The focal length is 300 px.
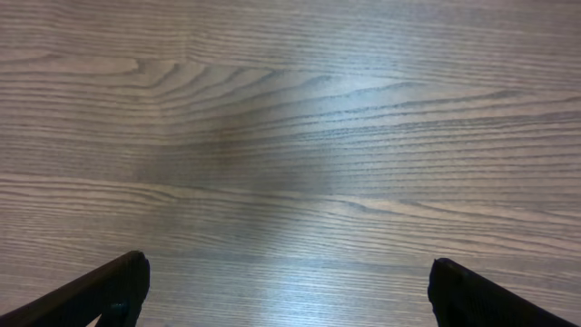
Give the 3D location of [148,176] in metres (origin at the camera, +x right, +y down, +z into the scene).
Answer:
(-0.147, 0.013, 0.302)

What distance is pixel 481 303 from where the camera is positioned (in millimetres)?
70

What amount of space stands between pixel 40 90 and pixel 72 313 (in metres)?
0.318

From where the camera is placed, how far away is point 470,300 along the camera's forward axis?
2.93 inches

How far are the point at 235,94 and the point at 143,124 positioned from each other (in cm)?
9.7

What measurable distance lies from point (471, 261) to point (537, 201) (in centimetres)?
9.3

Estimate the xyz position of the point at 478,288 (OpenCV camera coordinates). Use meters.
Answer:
(0.046, 0.031, 0.072)

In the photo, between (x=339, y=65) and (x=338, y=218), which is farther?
(x=338, y=218)

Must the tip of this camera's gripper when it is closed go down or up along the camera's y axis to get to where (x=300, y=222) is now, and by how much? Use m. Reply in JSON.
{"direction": "down", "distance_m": 0.028}

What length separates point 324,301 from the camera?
12.84 inches

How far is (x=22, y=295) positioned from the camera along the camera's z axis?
12.72 inches

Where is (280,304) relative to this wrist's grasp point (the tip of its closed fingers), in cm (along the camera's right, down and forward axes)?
(-1.1, 12.2, 23.1)

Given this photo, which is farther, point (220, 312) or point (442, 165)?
point (220, 312)

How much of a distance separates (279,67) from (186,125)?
108 mm

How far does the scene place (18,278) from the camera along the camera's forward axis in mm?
320

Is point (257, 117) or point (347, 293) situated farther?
point (347, 293)

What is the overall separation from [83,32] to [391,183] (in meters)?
0.336

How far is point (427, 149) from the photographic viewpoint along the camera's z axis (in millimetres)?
299

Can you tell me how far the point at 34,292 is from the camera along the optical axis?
12.70 inches

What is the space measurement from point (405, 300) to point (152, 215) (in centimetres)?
29.1

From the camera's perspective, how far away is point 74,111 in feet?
0.955

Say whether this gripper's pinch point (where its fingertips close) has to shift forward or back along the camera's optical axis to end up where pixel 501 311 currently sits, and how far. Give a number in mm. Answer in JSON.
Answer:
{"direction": "back", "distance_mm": 31}

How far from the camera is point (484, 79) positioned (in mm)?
288

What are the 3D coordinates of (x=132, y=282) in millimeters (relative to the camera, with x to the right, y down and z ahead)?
(-47, 35, 87)

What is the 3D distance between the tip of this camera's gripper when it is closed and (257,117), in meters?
0.216
